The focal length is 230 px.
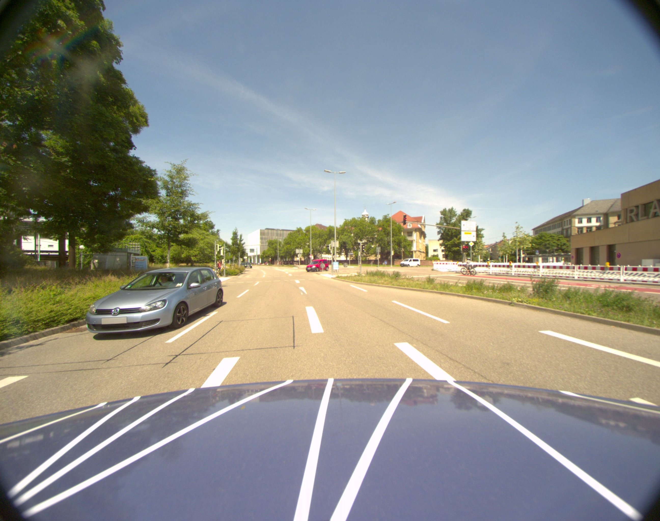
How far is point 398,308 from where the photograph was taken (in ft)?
25.0

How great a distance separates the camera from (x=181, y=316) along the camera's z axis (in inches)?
228

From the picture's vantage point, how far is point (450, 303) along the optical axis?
8236 millimetres

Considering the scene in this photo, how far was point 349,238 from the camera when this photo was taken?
76.0 m

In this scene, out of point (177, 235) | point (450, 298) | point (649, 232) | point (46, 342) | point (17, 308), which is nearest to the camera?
point (46, 342)

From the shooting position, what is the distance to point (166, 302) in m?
5.50

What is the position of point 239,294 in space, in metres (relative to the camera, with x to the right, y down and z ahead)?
(-4.76, 1.66, 12.06)

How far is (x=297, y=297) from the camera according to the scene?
35.1 feet

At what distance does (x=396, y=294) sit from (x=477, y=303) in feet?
10.8

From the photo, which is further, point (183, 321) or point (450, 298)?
point (450, 298)

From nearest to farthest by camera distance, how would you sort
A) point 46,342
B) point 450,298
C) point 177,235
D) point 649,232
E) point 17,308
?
1. point 46,342
2. point 17,308
3. point 450,298
4. point 177,235
5. point 649,232

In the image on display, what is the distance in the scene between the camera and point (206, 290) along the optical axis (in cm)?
687

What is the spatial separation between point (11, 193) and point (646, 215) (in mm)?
42351

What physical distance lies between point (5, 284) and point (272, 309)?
14.6 m

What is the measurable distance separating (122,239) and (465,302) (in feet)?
75.3

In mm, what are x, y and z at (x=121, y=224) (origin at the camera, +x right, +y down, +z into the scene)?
(-15274, -2810, 16897)

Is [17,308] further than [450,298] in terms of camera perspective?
No

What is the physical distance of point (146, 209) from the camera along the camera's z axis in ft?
45.8

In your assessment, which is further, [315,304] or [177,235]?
[177,235]

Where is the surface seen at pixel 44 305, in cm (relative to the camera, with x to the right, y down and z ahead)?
(-721, 108, 582)

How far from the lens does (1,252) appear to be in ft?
57.2

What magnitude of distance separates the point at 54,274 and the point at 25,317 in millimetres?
18240

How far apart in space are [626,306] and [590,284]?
10805 millimetres
